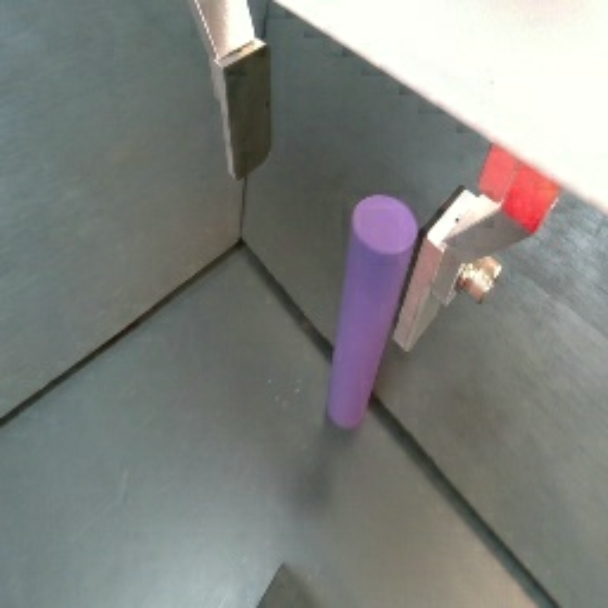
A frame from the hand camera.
Checking point column 93, row 488 against point column 585, row 381, the one with less depth is point column 585, row 381.
As far as I can tell, point column 290, row 488 is 0.274 metres from the camera.
The z-distance from the camera to point column 22, row 556 is 0.247 metres.
Measured from the camera, the closer of point column 264, row 585 and point column 124, row 376 is point column 264, row 585.
The actual distance between point column 93, row 488 and point column 124, row 376 is close to 0.070 metres.
The real-world distance between point column 22, row 556 and point column 264, row 585 is approximately 0.163 metres.
Point column 27, row 362 is at a depth of 0.291 metres.
From point column 27, row 362 to point column 290, row 488 it is 0.220 metres.
